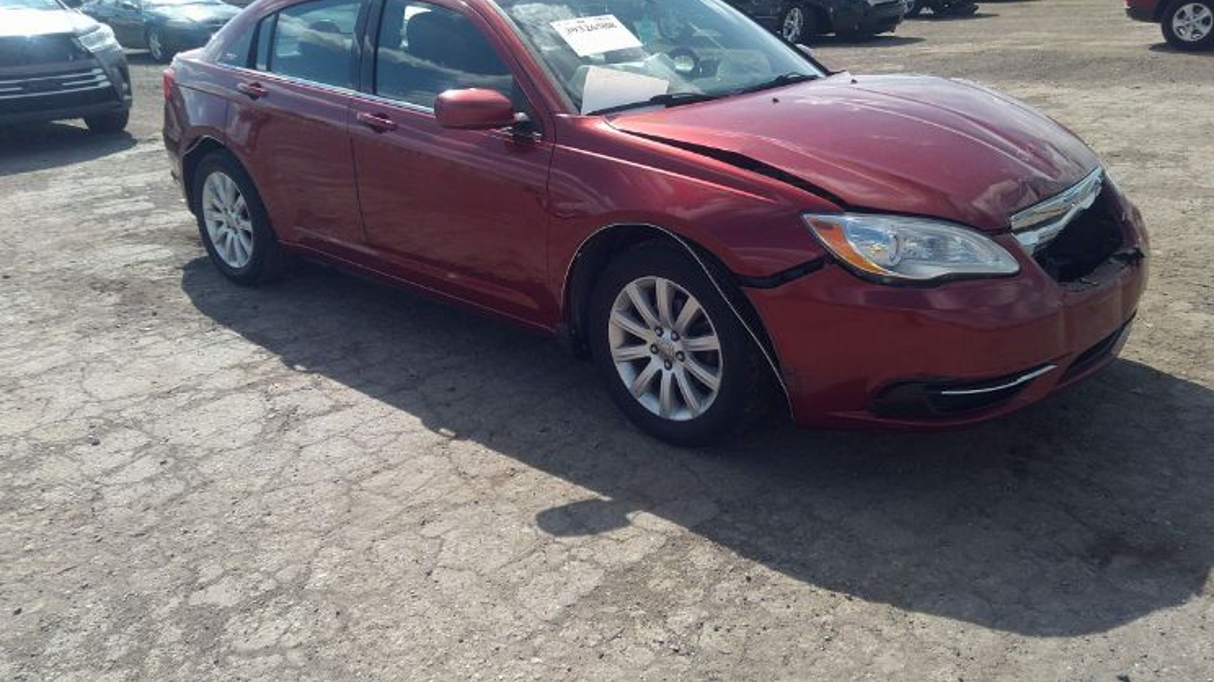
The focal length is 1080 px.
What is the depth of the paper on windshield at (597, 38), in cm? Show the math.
Opposite edges: (551, 24), (642, 48)
True size ≈ 38.6 cm
Size in pixels = √((642 - 551)² + (48 - 24)²) = 94 px
Depth = focal length · true size / size in pixels = 1080 · 38.6 / 94 = 443.5 cm
